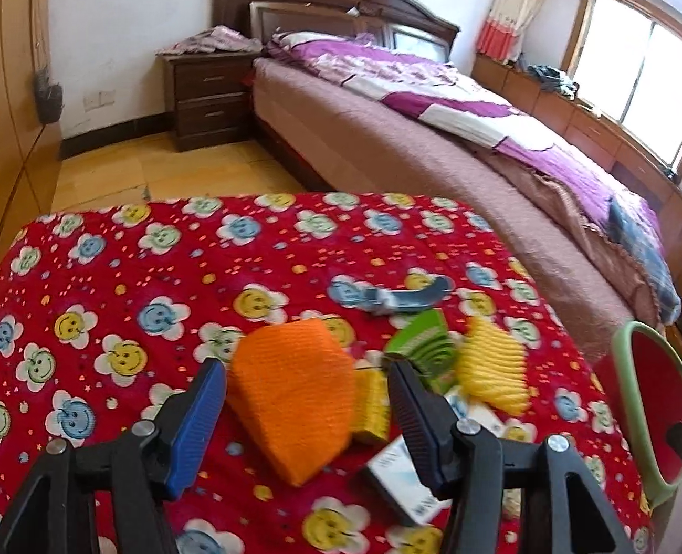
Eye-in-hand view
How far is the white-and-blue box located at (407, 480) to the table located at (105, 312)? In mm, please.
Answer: 231 millimeters
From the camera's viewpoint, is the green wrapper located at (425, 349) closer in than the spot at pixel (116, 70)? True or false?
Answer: true
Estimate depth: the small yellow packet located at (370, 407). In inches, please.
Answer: 6.6 inches
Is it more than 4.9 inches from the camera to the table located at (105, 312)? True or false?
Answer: true
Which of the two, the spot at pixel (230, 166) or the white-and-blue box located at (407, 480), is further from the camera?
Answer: the spot at pixel (230, 166)
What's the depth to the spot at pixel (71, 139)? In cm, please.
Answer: 118.8 centimeters
